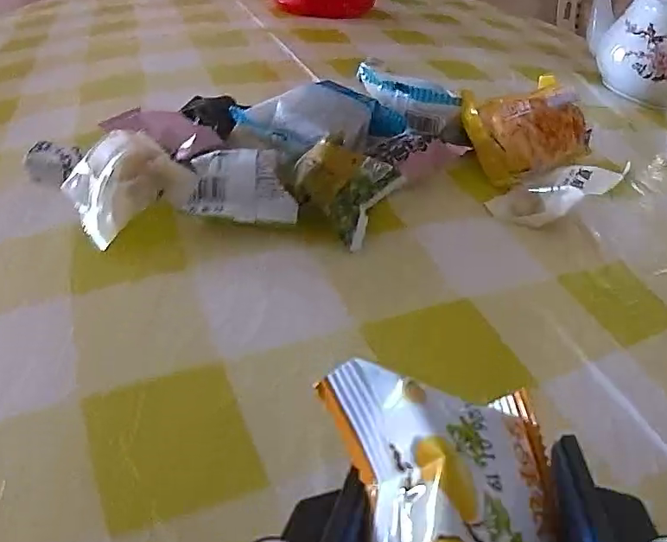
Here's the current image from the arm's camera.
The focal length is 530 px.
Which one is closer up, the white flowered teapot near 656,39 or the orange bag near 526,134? the orange bag
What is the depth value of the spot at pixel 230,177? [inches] 10.0 inches
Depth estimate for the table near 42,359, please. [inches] 7.4 inches
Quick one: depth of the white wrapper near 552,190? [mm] 274 millimeters
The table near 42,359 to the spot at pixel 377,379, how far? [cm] 15.6 centimeters
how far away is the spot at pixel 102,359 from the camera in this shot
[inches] 7.5 inches
